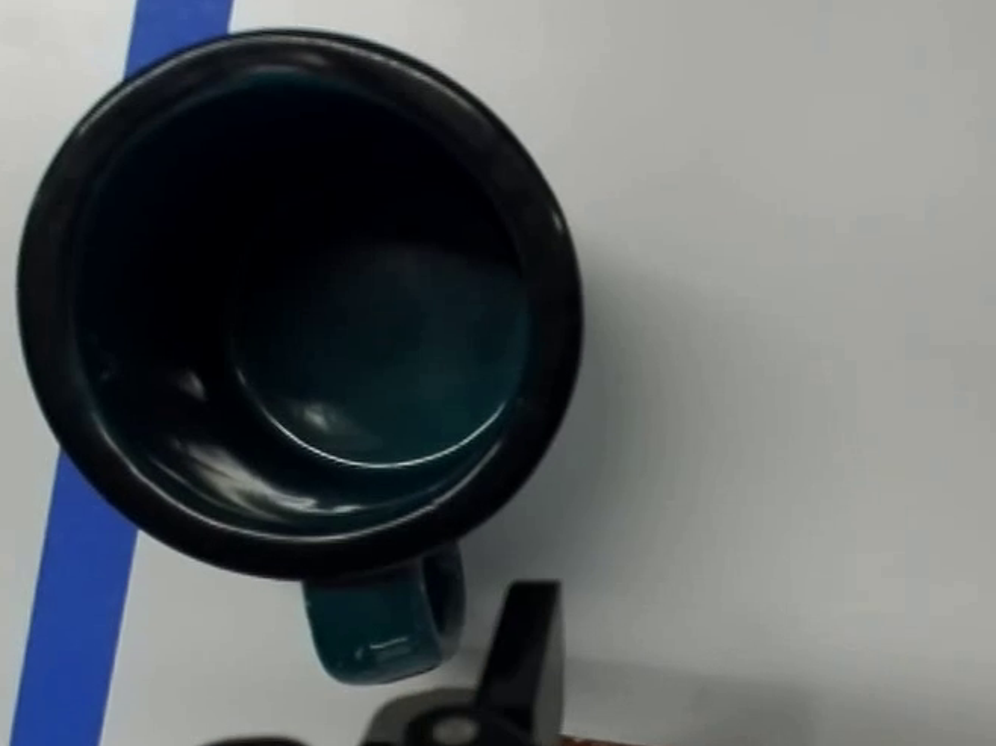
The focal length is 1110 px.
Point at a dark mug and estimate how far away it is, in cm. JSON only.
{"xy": [306, 317], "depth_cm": 28.0}
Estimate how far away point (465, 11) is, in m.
0.29
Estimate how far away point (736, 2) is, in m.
0.29
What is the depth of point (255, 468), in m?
0.24
